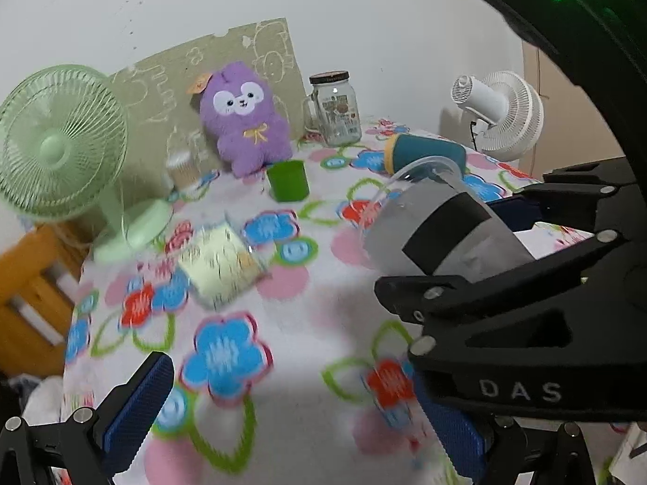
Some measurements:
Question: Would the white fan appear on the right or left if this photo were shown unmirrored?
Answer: right

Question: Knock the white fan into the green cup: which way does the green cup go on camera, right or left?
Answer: left

